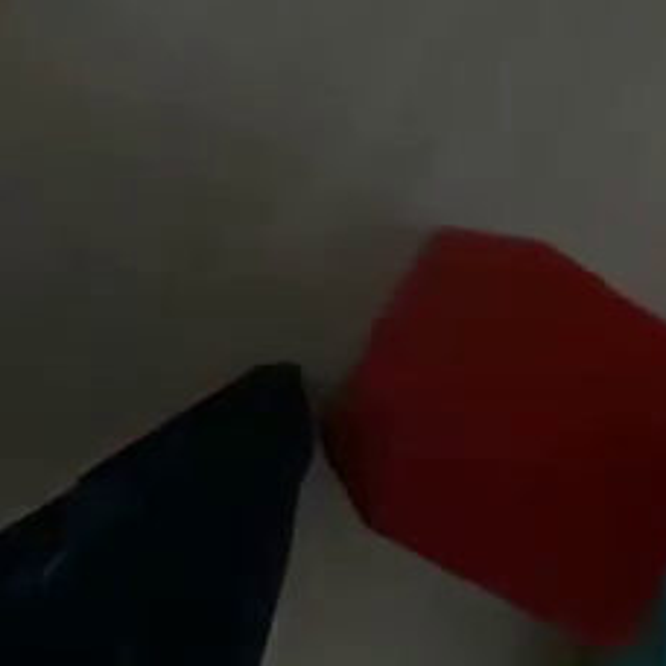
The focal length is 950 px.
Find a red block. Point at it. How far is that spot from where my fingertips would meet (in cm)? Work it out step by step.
Where the fingertips would meet: at (520, 407), depth ~ 10.9 cm
Red block: at (538, 422), depth ~ 8.7 cm
Forward = object depth - fingertip depth = 8.7 - 10.9 = -2.2 cm
Right of the fingertips ~ 0.0 cm
Down from the fingertips ~ -0.2 cm
Distance = sqrt(forward**2 + right**2 + down**2) = sqrt((-2.2)**2 + 0.0**2 + (-0.2)**2) = 2.2 cm
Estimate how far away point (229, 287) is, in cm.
10.9
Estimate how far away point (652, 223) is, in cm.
12.1
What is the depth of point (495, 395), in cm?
8.8
